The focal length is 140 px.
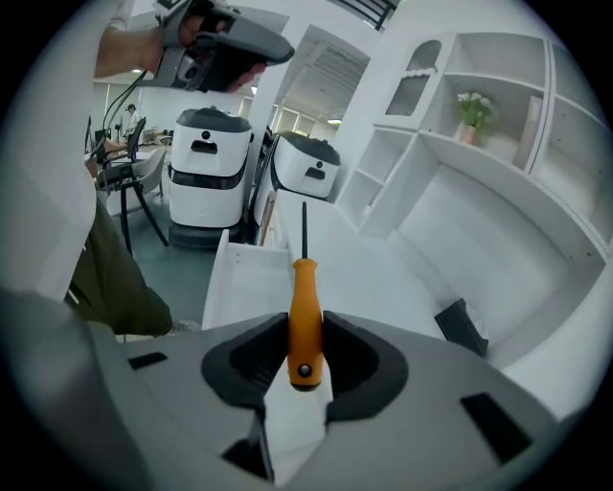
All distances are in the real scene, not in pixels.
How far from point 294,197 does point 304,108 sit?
596.4 centimetres

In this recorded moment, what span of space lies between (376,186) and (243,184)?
965mm

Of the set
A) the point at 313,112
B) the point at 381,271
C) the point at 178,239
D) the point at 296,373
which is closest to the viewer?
the point at 296,373

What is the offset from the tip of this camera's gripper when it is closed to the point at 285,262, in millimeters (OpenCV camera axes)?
(-61, 12, 380)

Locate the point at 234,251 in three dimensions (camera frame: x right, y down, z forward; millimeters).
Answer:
(-215, 26, 407)

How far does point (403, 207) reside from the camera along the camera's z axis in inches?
24.24

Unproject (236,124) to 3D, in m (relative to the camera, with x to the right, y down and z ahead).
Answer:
(-0.429, -0.732, 0.688)

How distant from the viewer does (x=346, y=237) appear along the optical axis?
1.927ft

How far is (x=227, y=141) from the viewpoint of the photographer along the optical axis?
71.4cm

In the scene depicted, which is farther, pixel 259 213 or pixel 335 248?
pixel 259 213

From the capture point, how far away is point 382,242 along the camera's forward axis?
27.83 inches

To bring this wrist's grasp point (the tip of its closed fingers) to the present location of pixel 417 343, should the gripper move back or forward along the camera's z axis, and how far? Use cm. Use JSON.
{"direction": "back", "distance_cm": 5.4}

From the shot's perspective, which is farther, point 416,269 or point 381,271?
point 416,269

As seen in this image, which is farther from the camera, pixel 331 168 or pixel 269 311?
pixel 331 168

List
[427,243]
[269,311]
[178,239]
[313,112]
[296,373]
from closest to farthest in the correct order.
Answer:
[296,373], [269,311], [427,243], [178,239], [313,112]

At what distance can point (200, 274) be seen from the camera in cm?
95.7

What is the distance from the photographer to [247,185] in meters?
1.487

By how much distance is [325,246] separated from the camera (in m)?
0.476

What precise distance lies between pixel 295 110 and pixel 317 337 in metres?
6.672

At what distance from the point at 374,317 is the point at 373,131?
2.693ft

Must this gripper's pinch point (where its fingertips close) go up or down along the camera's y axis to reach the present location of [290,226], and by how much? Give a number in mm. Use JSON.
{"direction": "up", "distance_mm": 109}

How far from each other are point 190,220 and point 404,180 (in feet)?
4.466

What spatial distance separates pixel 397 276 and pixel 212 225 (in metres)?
1.237

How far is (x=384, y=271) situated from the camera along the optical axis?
0.495m

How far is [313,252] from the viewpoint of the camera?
43.1 cm

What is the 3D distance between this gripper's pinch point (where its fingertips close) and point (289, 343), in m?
0.026

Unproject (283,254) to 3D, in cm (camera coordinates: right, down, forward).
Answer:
(-7.1, 3.7, 46.2)
